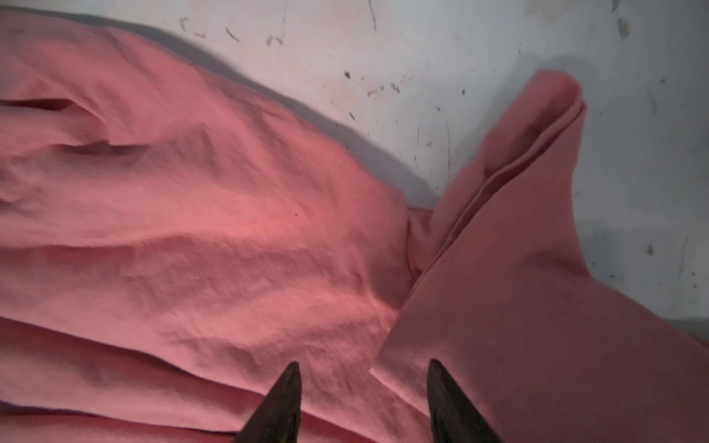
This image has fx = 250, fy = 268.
Kindly provide the distance between point [99, 222] and point [554, 122]. Give it in centimeters.
I get 24.0 cm.

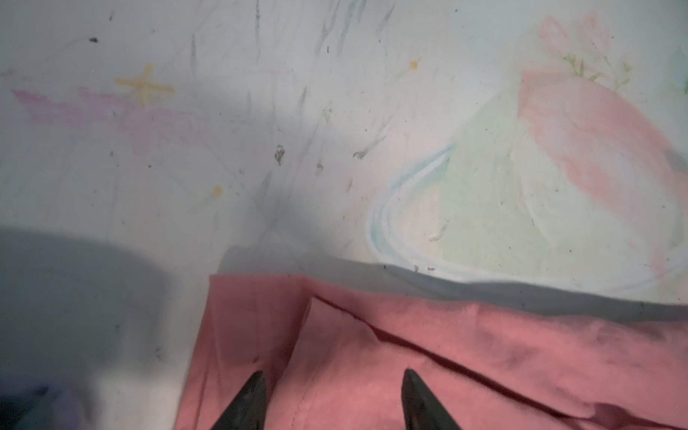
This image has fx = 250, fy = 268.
Kindly provide the distance between point [236, 40] and point [222, 237]. Give it in centimeters.
I get 9.2 cm.

